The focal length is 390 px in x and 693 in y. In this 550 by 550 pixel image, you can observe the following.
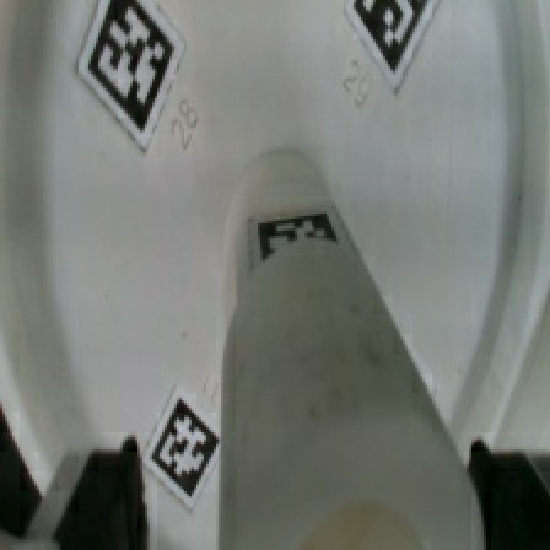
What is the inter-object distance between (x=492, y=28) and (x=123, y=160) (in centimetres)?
13.4

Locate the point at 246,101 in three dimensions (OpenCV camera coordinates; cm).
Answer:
(-1.1, -3.3, 13.6)

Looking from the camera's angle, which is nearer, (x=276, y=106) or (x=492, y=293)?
(x=276, y=106)

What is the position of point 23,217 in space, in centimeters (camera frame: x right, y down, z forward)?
(-8.8, -1.0, 13.4)

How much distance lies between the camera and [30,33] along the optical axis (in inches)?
4.88

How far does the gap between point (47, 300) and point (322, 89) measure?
10.9 cm

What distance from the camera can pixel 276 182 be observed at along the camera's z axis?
0.133 metres

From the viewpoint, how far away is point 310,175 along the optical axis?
5.54 inches

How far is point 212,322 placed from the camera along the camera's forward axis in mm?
152

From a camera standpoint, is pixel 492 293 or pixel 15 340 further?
pixel 492 293

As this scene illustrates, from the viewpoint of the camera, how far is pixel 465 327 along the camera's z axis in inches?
6.51

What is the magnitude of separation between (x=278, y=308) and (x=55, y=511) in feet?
0.146

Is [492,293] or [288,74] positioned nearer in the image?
[288,74]

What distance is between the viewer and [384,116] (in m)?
0.143

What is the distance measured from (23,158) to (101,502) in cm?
9.3

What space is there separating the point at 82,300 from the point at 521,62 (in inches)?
6.68

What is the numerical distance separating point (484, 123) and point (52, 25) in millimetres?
153

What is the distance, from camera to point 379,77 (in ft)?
0.459

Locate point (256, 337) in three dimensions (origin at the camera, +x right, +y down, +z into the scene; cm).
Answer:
(-0.4, 0.7, 7.4)

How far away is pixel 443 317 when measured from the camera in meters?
0.163

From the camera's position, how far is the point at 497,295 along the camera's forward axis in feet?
0.533
